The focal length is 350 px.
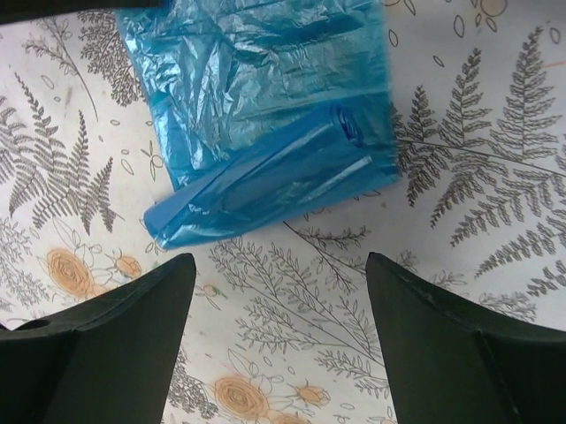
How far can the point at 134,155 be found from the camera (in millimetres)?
184

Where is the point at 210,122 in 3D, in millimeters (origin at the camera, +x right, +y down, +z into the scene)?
(-34, -44, 161)

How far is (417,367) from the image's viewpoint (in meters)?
0.09

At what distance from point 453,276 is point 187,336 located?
0.17 metres

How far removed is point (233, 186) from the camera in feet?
0.50

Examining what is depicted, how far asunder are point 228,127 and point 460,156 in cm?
9.9

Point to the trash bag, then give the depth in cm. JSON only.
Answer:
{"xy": [264, 115], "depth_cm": 15.2}

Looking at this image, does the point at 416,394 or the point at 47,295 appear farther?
the point at 47,295

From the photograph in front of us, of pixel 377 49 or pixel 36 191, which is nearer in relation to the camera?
pixel 377 49

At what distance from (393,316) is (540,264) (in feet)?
0.25

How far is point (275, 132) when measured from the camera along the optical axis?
0.494ft

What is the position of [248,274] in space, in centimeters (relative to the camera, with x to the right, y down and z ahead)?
(-1.9, 3.2, 19.1)

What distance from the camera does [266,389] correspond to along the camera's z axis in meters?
0.23

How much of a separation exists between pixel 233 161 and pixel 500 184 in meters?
0.11

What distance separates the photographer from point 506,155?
129 millimetres

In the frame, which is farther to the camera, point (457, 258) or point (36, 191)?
point (36, 191)

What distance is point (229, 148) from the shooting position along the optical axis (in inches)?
6.39

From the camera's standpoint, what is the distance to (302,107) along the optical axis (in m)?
0.15
